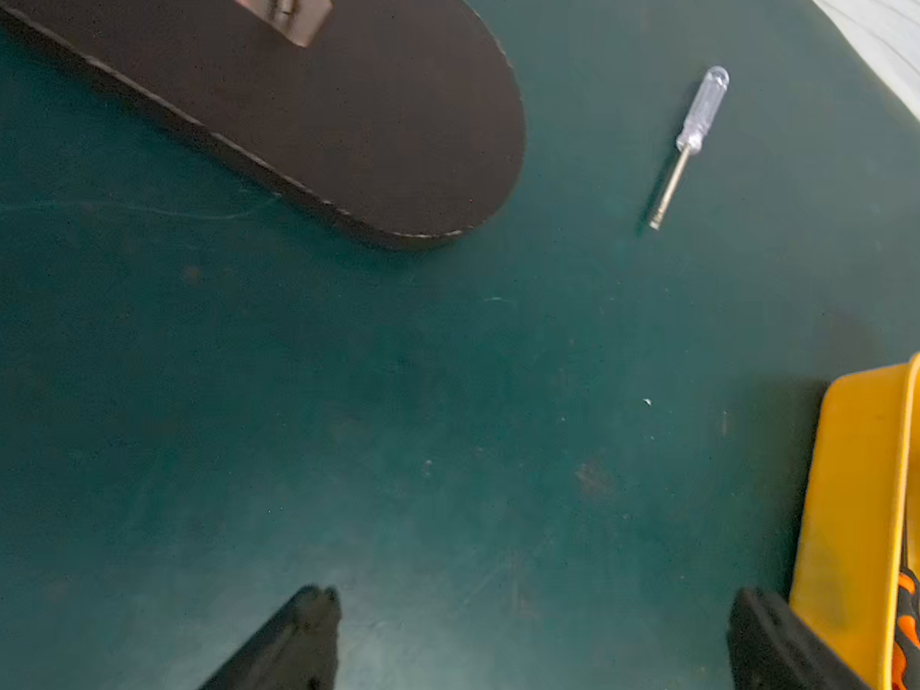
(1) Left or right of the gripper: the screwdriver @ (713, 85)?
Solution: right
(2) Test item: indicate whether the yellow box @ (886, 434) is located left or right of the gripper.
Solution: right
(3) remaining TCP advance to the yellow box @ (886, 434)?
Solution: 0.19 metres
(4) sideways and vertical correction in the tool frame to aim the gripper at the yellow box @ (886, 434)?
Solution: right 0.22 metres, down 0.11 metres
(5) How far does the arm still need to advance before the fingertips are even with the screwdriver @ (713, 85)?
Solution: 0.32 metres
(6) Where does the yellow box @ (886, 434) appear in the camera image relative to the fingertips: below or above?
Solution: above
